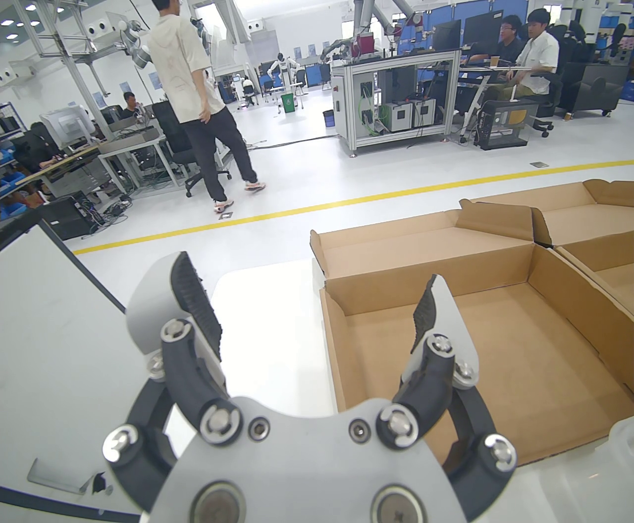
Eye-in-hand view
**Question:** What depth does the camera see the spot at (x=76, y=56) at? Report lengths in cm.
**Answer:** 298.4 centimeters.

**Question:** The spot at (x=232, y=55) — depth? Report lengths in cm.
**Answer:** Close to 460.7 centimeters.

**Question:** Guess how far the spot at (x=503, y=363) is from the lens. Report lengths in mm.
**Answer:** 268 millimeters.

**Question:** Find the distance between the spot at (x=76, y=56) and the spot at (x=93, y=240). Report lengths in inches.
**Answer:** Roughly 116.7 inches.

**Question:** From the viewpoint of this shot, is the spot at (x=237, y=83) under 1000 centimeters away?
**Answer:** Yes.

